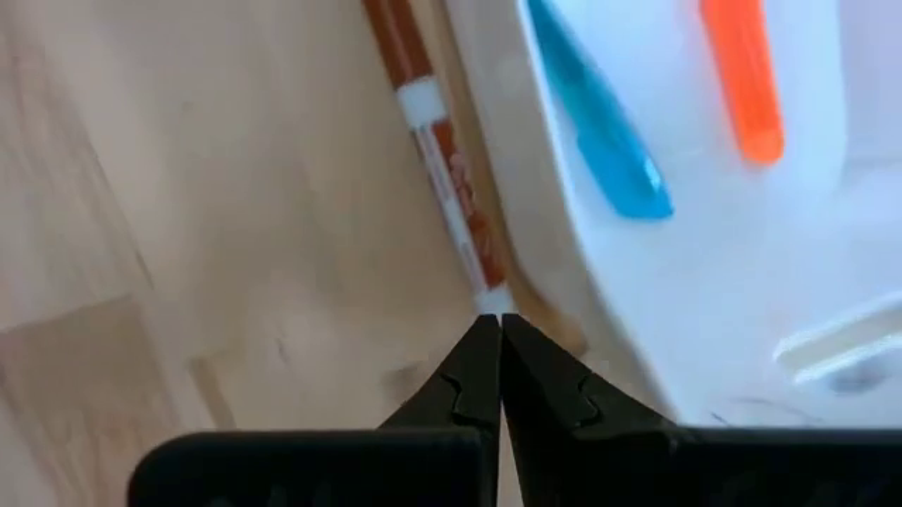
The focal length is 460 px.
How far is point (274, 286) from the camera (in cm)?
12.6
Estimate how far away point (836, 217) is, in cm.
15.6
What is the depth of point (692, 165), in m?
0.14
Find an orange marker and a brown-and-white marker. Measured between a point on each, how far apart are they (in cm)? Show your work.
Orange marker: pixel (743, 73), depth ≈ 14.1 cm
Brown-and-white marker: pixel (437, 155), depth ≈ 12.9 cm
Gap in the image plane ≈ 9.9 cm
Depth gap = 14.1 − 12.9 = 1.2 cm
Total distance = √(gap in the image plane² + depth gap²) = √(9.9² + 1.2²) = 10.0 cm
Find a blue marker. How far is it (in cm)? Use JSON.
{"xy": [599, 113], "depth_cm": 12.8}
